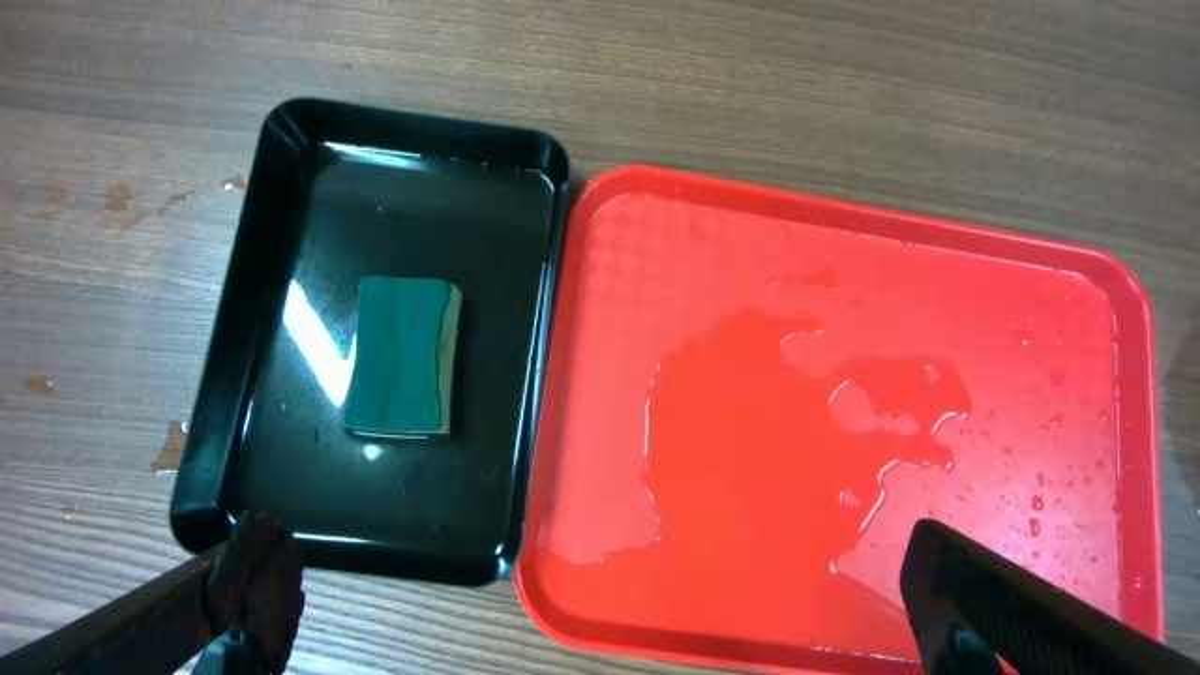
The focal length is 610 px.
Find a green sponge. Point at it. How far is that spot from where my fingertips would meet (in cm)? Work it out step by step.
Where the fingertips would meet: pixel (595, 554), depth: about 9.5 cm
Green sponge: pixel (398, 396), depth: about 34.9 cm
Forward = object depth - fingertip depth = 34.9 - 9.5 = 25.4 cm
Right of the fingertips: about -11.6 cm
Down from the fingertips: about -0.1 cm
Straight-line distance = sqrt(forward^2 + right^2 + down^2) = sqrt(25.4^2 + (-11.6)^2 + (-0.1)^2) = 27.9 cm
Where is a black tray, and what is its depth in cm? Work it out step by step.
Pixel: (394, 194)
Edge pixels: (339, 569), (403, 114)
Size in the image = sqrt((403 - 339)^2 + (569 - 114)^2) = 459 px
True size: about 27.7 cm
Distance = focal length * true size / size in the image = 610 * 27.7 / 459 = 36.8 cm
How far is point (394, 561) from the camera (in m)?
0.36
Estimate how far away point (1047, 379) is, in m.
0.42
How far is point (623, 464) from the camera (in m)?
0.38
